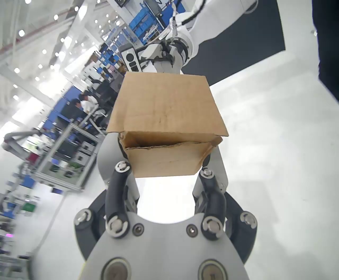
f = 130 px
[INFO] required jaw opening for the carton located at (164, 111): 8.5 centimeters
